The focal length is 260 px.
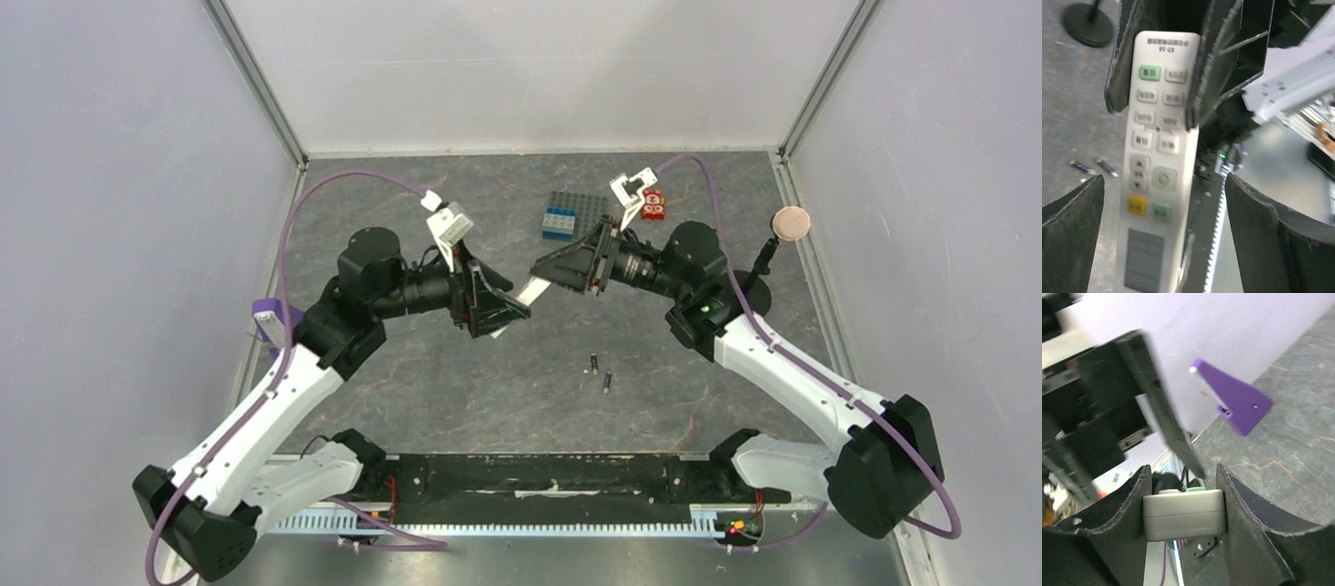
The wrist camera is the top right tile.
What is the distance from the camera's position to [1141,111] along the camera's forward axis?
0.424 feet

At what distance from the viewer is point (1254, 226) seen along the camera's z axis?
0.100 m

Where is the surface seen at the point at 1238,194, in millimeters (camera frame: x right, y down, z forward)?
(23, 22, 121)

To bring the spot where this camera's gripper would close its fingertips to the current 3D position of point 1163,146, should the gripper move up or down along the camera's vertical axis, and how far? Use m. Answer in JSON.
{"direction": "up", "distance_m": 0.020}

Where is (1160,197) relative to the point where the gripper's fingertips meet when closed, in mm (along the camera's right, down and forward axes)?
(-1, 6, -16)

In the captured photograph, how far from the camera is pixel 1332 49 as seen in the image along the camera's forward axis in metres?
0.429

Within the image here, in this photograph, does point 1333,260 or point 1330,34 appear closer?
point 1333,260

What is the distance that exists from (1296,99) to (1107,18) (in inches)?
17.45

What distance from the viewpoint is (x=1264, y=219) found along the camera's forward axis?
0.092 m

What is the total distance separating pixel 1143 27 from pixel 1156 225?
0.337ft

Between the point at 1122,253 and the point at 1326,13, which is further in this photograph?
the point at 1326,13

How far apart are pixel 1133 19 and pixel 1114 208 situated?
1.181 ft

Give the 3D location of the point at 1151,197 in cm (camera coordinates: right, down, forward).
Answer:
(-1.9, 2.6, 13.3)

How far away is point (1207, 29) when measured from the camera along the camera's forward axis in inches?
4.57

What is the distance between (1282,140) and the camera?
0.803 m

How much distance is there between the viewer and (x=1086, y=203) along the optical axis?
10.9 cm

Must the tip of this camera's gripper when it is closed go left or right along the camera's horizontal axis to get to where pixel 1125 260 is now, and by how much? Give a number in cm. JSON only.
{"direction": "left", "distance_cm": 2.1}

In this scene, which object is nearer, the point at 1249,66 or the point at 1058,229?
the point at 1058,229

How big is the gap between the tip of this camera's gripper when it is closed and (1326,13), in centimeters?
24.1

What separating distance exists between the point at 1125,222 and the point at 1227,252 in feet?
1.420

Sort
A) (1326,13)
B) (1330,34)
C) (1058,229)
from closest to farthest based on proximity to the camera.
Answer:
(1058,229) < (1326,13) < (1330,34)

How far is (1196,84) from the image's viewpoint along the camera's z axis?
0.112 meters

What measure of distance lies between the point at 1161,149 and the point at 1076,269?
63mm

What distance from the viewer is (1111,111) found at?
0.125 m

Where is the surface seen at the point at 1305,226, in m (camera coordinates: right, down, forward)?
(0.035, 0.024, 0.081)

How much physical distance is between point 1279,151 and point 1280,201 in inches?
6.23

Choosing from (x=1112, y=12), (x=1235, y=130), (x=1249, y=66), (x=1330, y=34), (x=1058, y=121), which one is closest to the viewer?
(x=1249, y=66)
